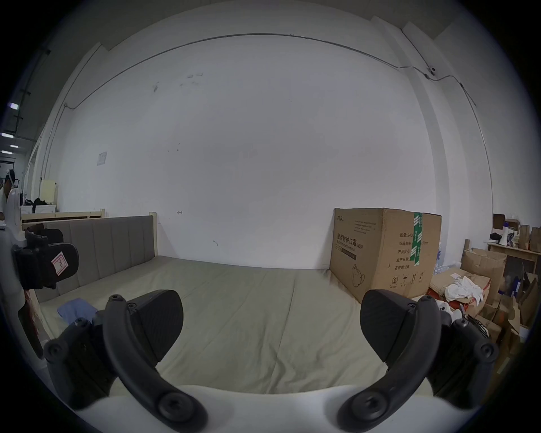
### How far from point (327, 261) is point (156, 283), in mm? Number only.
1224

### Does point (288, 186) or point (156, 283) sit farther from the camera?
point (288, 186)

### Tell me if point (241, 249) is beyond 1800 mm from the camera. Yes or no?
no

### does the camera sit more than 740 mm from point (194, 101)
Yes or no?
yes

